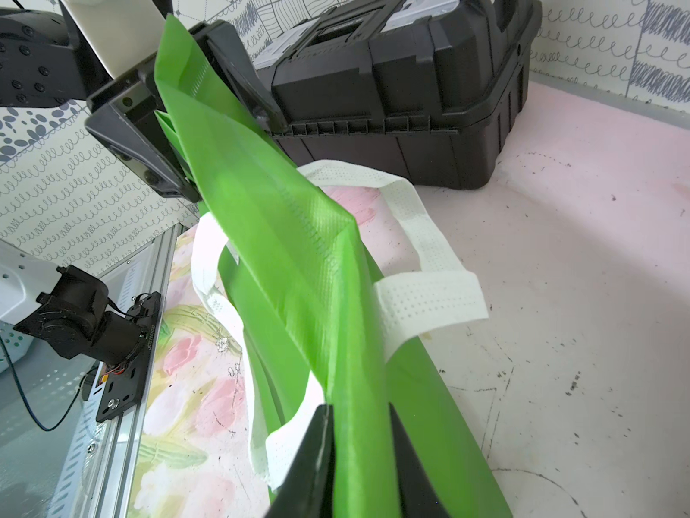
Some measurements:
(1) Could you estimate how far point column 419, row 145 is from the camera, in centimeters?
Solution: 33.7 centimeters.
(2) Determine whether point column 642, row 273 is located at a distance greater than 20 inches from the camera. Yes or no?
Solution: No.
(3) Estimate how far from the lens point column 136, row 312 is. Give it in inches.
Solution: 20.6 inches.
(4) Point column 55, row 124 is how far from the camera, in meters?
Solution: 0.529 meters.
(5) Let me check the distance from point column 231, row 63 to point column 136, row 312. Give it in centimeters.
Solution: 49.3 centimeters.
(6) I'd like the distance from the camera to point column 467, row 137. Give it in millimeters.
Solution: 298 millimeters.
